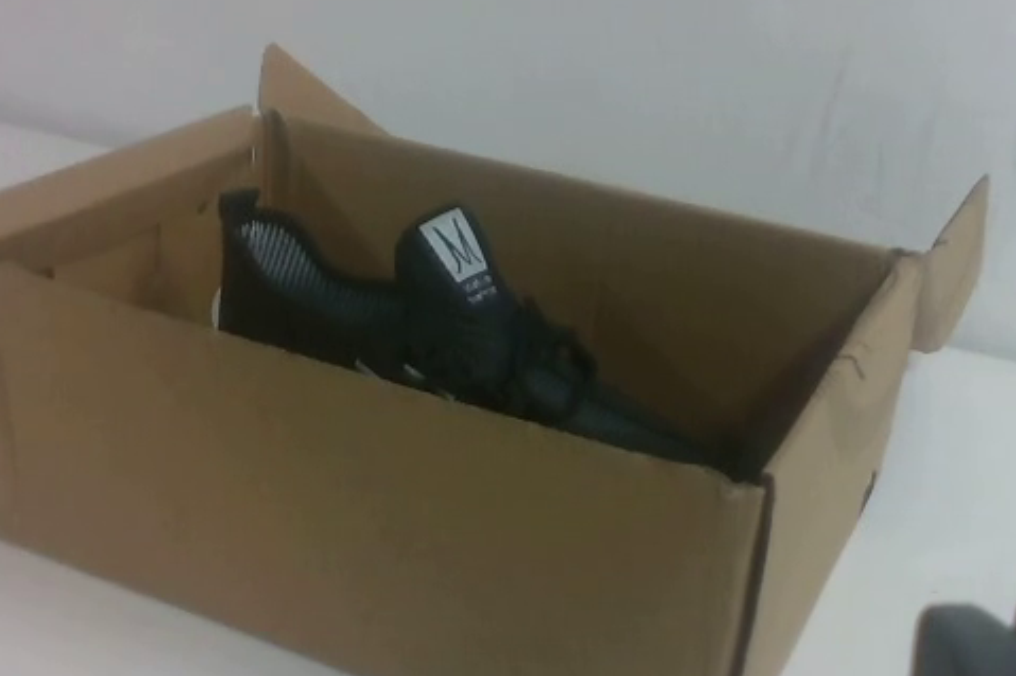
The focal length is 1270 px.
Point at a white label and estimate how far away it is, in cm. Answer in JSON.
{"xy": [448, 234], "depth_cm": 50.8}
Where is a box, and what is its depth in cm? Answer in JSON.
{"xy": [599, 600], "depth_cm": 37.5}
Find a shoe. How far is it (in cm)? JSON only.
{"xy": [442, 329], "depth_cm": 50.4}
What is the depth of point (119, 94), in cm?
93.2
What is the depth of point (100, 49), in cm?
92.0
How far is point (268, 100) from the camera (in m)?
0.618
